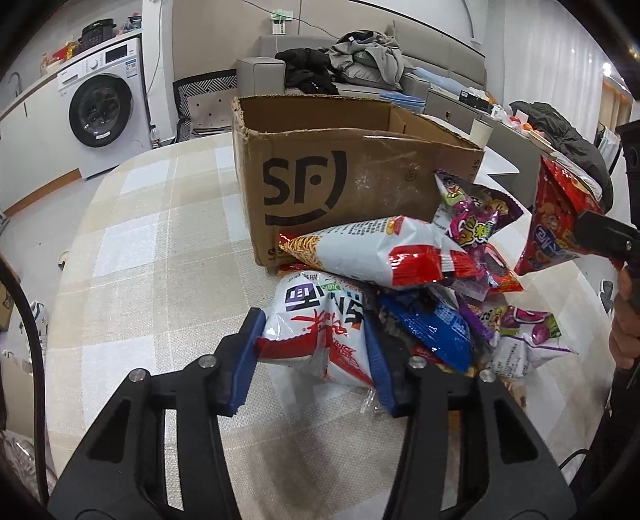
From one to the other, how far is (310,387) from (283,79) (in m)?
2.037

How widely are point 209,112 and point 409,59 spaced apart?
8.452 ft

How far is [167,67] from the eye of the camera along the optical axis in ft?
4.709

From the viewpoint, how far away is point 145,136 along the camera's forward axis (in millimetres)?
1605

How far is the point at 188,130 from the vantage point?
2.114 meters

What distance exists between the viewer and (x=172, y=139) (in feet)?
5.898

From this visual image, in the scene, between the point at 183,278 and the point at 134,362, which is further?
the point at 183,278

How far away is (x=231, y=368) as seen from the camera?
7.5 centimetres

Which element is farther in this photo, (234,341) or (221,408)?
(234,341)

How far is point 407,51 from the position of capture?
7.588ft

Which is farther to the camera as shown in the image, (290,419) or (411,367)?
(290,419)

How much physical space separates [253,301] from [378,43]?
9.165ft

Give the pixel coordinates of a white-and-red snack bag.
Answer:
(320, 332)

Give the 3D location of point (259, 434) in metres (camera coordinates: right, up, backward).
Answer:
(-0.041, -0.132, -0.140)

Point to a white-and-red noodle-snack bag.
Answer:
(376,252)

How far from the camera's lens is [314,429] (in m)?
0.148

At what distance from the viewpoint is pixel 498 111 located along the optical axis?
115.7 centimetres

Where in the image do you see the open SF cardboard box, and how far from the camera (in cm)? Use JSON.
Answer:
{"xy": [340, 176], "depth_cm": 18.1}

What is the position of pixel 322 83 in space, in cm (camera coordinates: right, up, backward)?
(5.0, 135.7, -168.3)

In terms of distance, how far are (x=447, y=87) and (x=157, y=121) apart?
311.7 centimetres

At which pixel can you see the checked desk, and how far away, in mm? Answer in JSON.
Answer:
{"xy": [132, 256], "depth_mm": 246}
